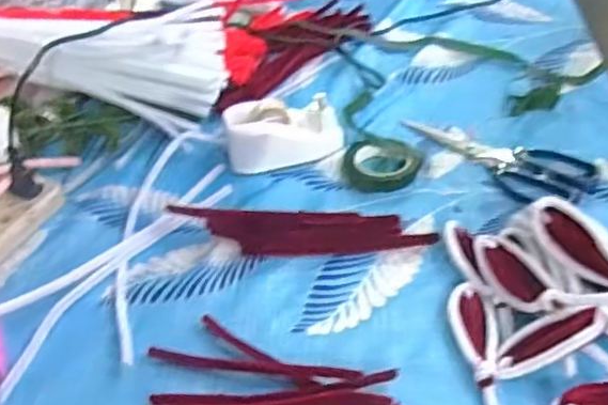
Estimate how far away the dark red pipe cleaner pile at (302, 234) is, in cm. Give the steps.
Opposite edges: (166, 207), (437, 241)
True span ≈ 20.9 cm
Span in the image = sqrt((437 - 166)^2 + (241 - 207)^2) = 273 px
Focal length ≈ 660 px
Depth = focal length * true span / span in the image = 660 * 20.9 / 273 = 50.5 cm
